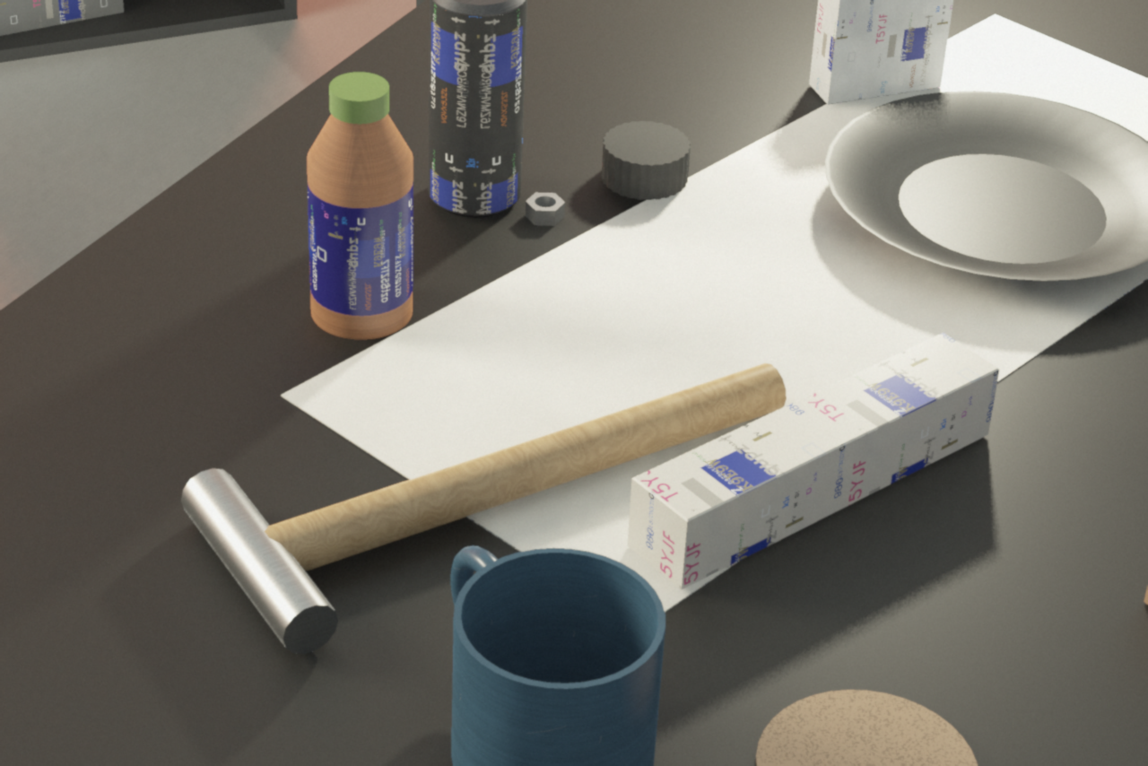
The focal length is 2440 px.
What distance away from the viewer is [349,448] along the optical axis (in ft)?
3.948

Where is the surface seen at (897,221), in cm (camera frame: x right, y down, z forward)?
(18.3, -9.2, 138.2)

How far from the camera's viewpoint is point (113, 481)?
117.5 centimetres

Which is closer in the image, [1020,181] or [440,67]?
[440,67]

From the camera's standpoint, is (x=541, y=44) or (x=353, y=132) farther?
(x=541, y=44)

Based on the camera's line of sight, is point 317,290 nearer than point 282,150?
Yes

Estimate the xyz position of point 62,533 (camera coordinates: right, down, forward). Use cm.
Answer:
(-24.0, 7.0, 114.2)

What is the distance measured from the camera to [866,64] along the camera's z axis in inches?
58.89

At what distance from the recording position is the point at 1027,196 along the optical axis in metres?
1.416

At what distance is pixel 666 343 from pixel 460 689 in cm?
34.3

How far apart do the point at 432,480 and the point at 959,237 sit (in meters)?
0.390

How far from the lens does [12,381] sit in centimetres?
123.7

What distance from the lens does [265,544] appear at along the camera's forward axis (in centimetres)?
109.9

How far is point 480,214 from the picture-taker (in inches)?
54.19

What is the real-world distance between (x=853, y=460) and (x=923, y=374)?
0.068 metres

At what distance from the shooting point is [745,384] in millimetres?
1218

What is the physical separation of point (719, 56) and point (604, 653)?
1.973 feet
